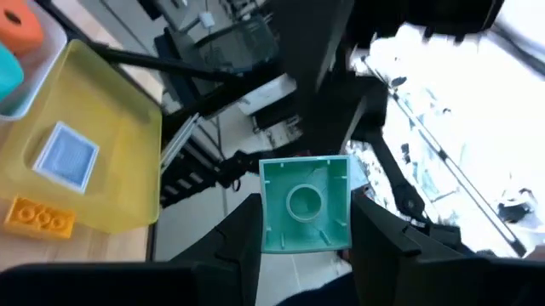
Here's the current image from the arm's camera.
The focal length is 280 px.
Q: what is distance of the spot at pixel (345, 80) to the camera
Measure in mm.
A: Approximately 169 millimetres
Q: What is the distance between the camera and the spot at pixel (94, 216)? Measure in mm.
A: Approximately 352 millimetres
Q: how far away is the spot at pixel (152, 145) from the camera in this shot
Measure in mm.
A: Approximately 492 millimetres
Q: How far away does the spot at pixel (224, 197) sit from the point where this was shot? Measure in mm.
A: Approximately 2931 millimetres
